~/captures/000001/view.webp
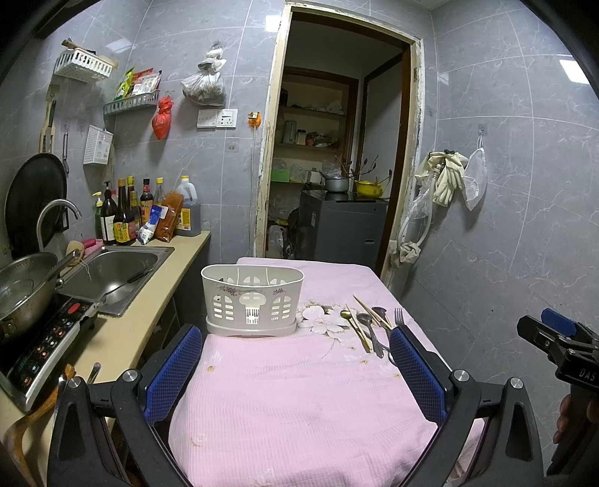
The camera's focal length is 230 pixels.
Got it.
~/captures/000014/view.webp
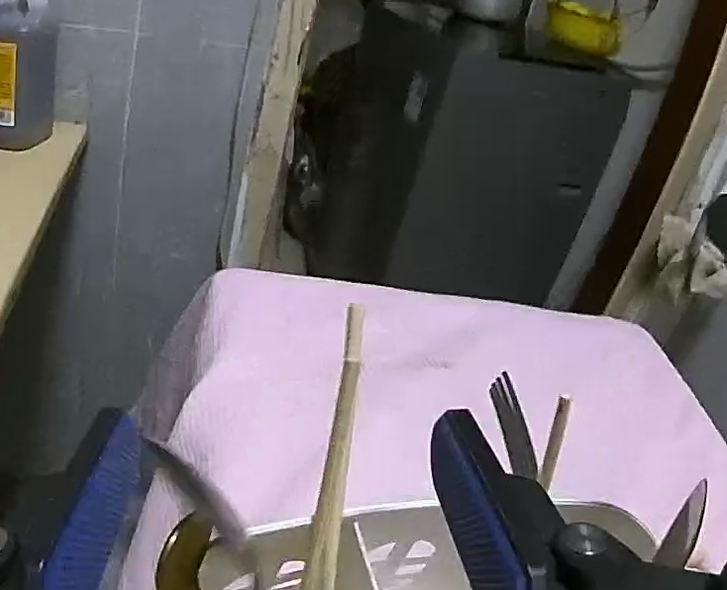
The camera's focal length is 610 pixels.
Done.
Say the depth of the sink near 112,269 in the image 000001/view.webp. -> Around 69.0 cm
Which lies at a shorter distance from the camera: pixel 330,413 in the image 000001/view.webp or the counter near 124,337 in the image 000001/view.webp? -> Pixel 330,413 in the image 000001/view.webp
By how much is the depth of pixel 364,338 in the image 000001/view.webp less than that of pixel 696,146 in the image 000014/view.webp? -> 46.2 cm
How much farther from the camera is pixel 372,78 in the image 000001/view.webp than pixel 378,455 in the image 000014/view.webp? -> 115.7 cm
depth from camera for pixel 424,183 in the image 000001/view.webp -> Around 91.6 cm
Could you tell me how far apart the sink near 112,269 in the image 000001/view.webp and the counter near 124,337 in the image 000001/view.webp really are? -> Around 52.1 cm
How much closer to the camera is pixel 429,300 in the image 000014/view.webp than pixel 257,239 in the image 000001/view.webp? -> 50.6 cm
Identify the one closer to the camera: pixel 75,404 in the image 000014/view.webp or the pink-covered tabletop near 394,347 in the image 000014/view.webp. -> The pink-covered tabletop near 394,347 in the image 000014/view.webp
